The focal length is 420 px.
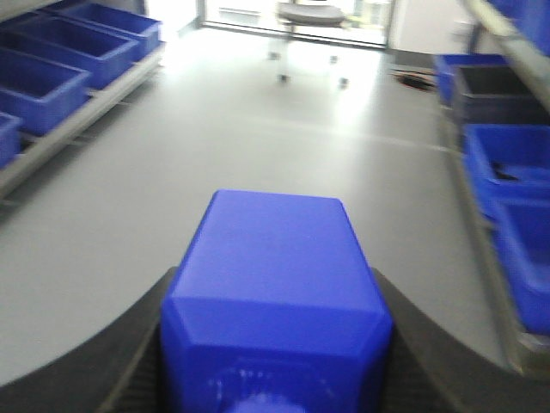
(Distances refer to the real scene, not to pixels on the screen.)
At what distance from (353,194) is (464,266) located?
1.779ft

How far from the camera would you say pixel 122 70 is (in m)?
2.221

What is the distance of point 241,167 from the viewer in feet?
6.635

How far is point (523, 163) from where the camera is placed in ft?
5.517

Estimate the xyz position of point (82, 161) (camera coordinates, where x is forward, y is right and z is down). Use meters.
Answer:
(1.985, -0.892, -0.141)

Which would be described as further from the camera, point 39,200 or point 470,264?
point 39,200

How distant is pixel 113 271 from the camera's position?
4.669 ft

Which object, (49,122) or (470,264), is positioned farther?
(49,122)

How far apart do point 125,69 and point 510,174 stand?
187.7cm

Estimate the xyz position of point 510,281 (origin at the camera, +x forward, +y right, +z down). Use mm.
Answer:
(1094, 601, 229)

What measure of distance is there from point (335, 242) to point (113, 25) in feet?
9.189

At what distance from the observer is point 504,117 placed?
171.7 cm

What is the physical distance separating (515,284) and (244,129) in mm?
1604

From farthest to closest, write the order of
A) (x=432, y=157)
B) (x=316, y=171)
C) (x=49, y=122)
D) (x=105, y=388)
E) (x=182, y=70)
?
1. (x=182, y=70)
2. (x=432, y=157)
3. (x=316, y=171)
4. (x=49, y=122)
5. (x=105, y=388)

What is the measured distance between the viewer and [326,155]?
7.086 ft

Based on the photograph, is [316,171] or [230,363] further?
[316,171]

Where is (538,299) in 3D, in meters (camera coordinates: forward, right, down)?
(1.036, 0.636, 0.261)

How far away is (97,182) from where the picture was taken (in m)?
1.849

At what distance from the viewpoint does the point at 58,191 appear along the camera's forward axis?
177.9cm

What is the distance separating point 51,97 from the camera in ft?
5.396

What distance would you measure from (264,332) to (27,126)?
1.848 m

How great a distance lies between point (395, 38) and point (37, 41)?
257.8cm

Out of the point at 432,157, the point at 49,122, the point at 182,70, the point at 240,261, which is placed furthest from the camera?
the point at 182,70
